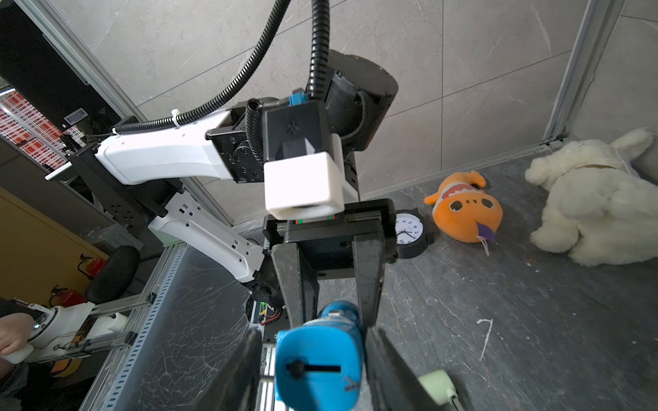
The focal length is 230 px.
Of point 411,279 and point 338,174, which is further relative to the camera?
point 411,279

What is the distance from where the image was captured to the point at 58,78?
0.557 metres

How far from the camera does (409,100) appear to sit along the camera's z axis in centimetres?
57.4

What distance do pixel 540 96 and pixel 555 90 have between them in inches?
1.17

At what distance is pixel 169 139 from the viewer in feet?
0.807

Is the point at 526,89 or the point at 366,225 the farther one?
the point at 526,89

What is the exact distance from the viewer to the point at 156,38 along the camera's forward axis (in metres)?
0.480

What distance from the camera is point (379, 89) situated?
0.170m

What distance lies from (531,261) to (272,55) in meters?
0.646

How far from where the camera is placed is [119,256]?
1096 millimetres

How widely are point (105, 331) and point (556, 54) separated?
1.353 meters

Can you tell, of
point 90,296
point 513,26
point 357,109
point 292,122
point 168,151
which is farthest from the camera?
point 90,296

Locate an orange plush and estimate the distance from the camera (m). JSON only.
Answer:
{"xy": [467, 209], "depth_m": 0.439}

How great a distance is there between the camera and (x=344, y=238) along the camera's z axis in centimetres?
16.1

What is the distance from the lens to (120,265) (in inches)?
42.16

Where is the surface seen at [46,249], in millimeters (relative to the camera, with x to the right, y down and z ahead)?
(-1979, 296, 1681)

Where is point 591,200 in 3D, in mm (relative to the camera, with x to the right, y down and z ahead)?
(411, -7, 346)

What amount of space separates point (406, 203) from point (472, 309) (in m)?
0.273
